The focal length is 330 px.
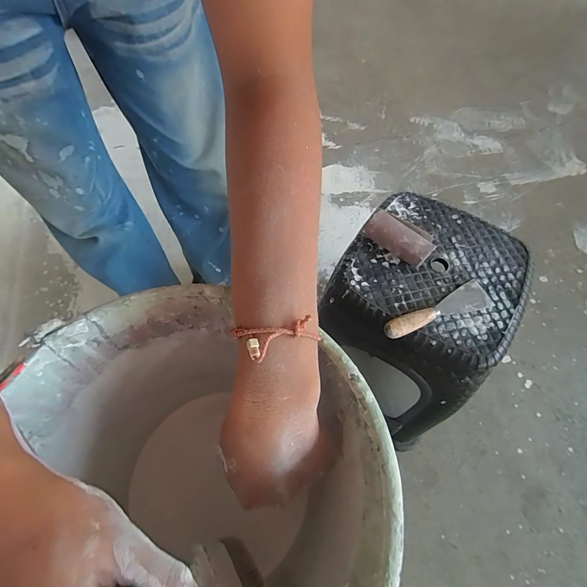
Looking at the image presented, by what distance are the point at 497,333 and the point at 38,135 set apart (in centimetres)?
67.2

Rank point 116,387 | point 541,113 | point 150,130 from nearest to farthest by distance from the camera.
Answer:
1. point 116,387
2. point 150,130
3. point 541,113

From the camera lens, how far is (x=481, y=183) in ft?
3.915

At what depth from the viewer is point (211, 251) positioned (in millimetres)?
759

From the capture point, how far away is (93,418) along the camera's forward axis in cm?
30.8

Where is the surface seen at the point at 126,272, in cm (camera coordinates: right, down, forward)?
(-32.3, -4.2, 64.7)

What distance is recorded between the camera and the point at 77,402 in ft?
0.928

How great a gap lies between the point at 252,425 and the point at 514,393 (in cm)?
91.2

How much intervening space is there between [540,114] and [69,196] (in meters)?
1.741

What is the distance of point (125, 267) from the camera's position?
25.19 inches

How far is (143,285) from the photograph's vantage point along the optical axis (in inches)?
27.65

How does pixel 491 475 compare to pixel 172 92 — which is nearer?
pixel 172 92

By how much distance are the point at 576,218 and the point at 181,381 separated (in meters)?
1.369

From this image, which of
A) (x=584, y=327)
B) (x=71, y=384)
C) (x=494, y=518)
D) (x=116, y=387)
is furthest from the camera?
(x=584, y=327)

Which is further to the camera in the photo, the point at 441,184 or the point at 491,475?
the point at 441,184

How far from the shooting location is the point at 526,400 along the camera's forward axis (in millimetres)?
861

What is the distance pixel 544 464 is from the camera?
2.587 ft

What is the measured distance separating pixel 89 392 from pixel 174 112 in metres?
0.431

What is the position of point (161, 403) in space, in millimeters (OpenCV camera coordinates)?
(-142, 118, 358)

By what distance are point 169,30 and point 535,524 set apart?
1.146m

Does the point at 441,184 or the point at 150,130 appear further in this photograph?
the point at 441,184

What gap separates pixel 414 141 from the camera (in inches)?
51.90

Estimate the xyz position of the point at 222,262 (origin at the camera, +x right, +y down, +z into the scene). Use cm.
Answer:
(-16.2, -7.0, 76.2)
